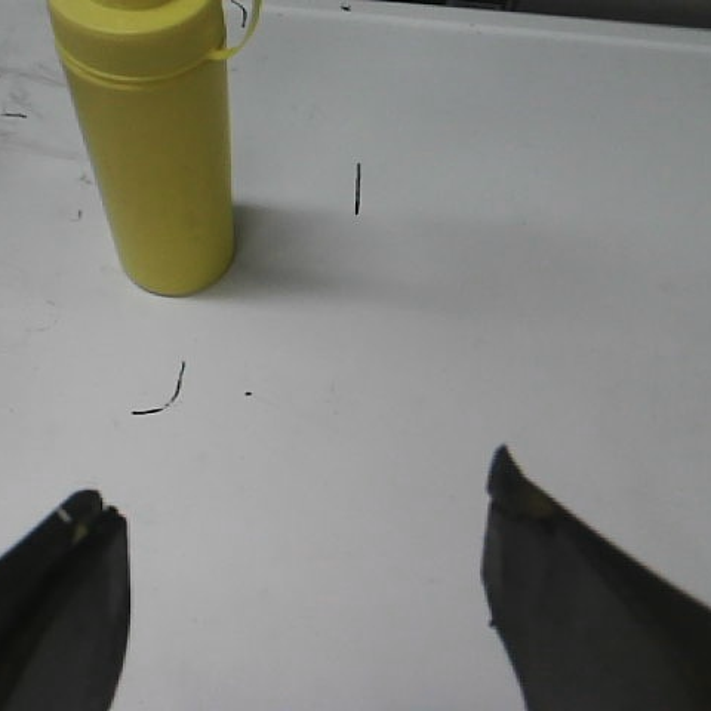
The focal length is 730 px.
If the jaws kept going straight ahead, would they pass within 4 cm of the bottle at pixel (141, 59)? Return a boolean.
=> false
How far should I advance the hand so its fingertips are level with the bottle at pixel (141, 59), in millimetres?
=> 168 mm
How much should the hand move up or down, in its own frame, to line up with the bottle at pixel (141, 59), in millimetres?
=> up by 72 mm
